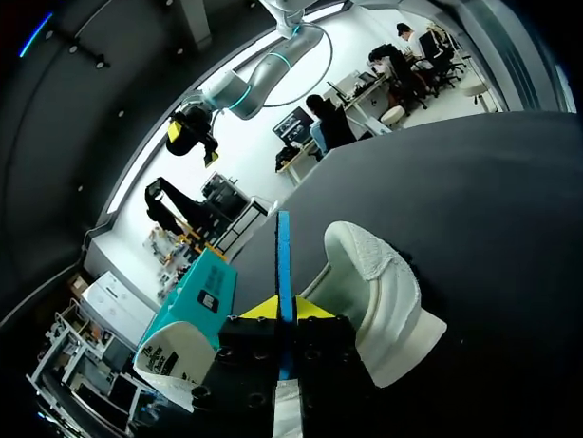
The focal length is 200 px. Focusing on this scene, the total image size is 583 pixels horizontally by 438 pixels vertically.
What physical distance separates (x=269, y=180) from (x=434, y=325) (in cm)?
301.0

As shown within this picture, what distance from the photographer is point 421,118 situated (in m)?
2.072

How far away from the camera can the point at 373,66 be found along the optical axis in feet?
9.120

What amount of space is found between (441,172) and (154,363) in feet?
1.239

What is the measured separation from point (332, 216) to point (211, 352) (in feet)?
1.159

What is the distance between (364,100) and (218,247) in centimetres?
325.8

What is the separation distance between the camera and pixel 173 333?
0.339 feet

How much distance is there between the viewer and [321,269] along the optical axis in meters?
0.312

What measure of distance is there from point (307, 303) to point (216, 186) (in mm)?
2715

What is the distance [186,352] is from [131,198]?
12.186ft

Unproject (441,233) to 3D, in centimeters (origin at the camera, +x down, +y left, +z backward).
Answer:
(1.5, -16.4, -17.4)

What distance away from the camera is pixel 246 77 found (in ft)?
8.686

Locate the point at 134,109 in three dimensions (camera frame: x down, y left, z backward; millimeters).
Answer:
(-1683, 2393, -2011)

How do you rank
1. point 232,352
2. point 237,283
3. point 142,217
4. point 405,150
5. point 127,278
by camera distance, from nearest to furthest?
1. point 232,352
2. point 405,150
3. point 237,283
4. point 127,278
5. point 142,217

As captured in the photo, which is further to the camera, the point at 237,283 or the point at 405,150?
the point at 237,283

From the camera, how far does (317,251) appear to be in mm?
368

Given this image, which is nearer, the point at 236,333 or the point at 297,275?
the point at 236,333

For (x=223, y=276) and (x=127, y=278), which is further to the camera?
(x=127, y=278)

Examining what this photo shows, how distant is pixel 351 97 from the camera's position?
261.9 cm

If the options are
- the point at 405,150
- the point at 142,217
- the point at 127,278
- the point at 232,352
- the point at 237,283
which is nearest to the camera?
the point at 232,352

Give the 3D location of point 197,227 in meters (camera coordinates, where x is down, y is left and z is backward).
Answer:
(0.106, 1.187, -2.329)

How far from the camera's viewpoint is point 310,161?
2807mm

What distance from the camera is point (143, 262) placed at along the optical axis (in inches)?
109.09
